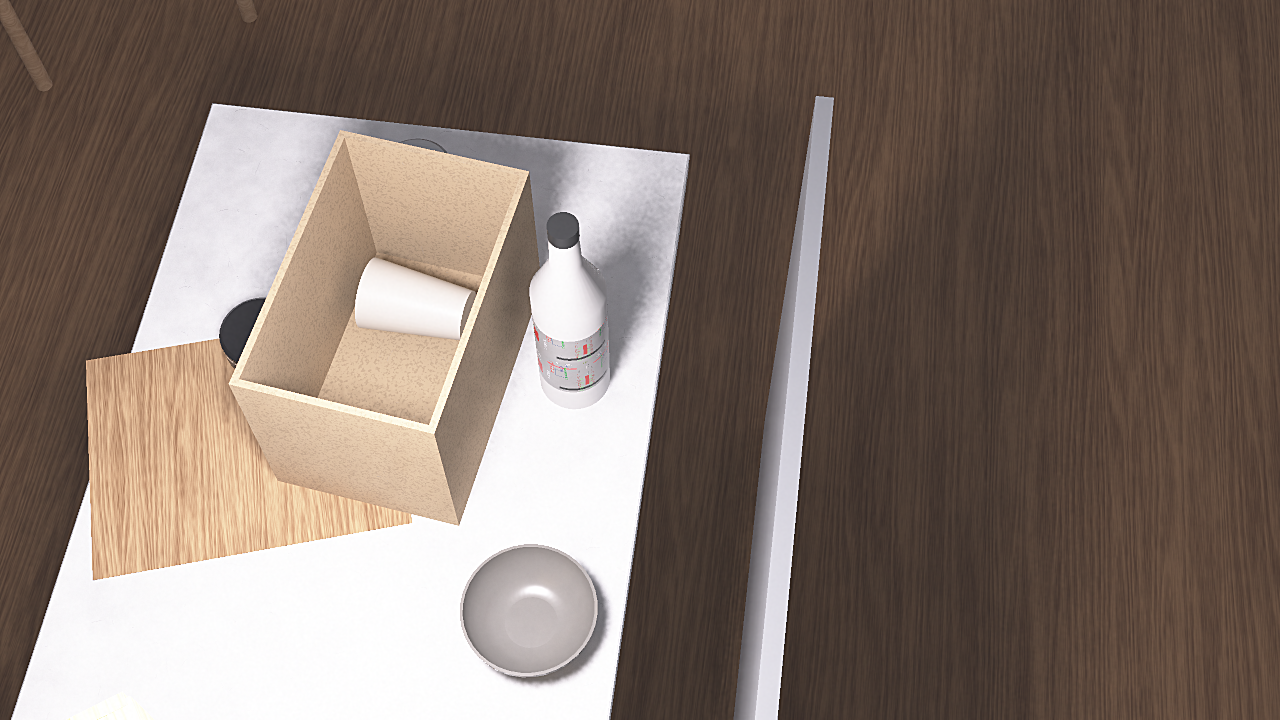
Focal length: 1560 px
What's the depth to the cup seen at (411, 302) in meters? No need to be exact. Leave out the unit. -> 1.7
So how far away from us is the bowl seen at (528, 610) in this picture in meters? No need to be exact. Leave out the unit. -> 1.6
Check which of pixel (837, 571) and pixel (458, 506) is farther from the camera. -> pixel (837, 571)
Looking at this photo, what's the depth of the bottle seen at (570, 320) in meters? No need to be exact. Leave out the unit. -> 1.5
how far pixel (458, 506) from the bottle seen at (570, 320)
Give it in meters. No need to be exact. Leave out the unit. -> 0.2
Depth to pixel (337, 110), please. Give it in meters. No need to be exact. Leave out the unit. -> 2.7
